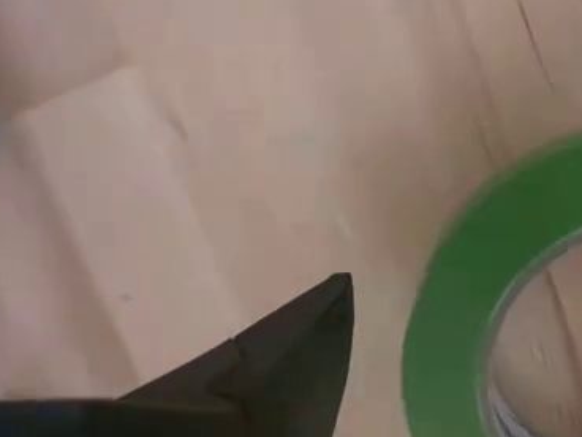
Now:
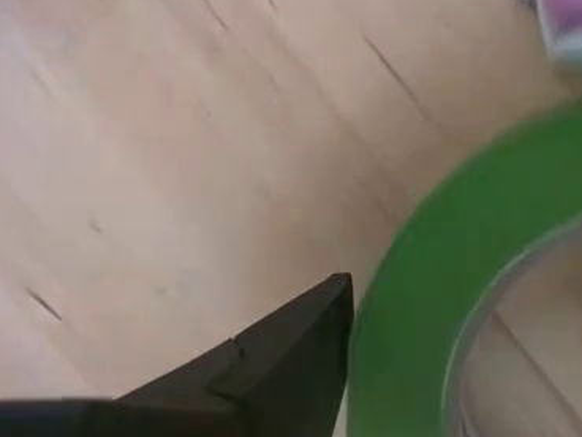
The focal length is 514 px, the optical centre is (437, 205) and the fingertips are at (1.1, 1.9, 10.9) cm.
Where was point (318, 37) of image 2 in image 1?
out of view
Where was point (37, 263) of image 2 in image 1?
[184, 90]
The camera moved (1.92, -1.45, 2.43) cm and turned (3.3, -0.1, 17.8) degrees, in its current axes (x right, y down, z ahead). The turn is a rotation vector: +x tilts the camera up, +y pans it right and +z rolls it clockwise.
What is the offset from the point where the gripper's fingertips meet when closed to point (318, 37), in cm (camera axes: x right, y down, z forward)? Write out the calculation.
Match in image 1: out of view, so can't triangulate
Depth by eye ≈ 10.9 cm
Right of the camera = (x - centre x) × depth / focal length = (318 - 437) × 10.9 / 514 = -2.5 cm
Down from the camera = (y - centre y) × depth / focal length = (37 - 205) × 10.9 / 514 = -3.6 cm
From the fingertips = (right, down, depth) - fingertips = (-2.5, -3.6, 10.9) - (1.1, 1.9, 10.9) = (-3.6, -5.5, 0.0) cm
Is that point where the fingertips would close? no
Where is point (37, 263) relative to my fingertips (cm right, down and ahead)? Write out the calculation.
Match in image 1: (184, 90)
Lens distortion: small
With the camera's turn undone = (184, 90) rotated by (-3.3, 0.1, -17.8) degrees = (168, 202)
Parallax in x = 168 - 37 = 131 px
Pixels from centre = 168 - 437 = -269 px
Depth = (focal length × move right - pixels from centre × move ahead) / parallax = (514 × 1.92 - (-269) × 2.43) / 131 = (986.88 - (-653.67)) / 131 = 1640.55 / 131 = 12.5 cm
Right of the camera ≈ -9.9 cm
Down from the camera ≈ 1.4 cm
From the fingertips = (right, down, depth) - fingertips = (-9.9, 1.4, 12.5) - (1.1, 1.9, 10.9) = (-11.0, -0.5, 1.6) cm
Is that point where the fingertips would close? no
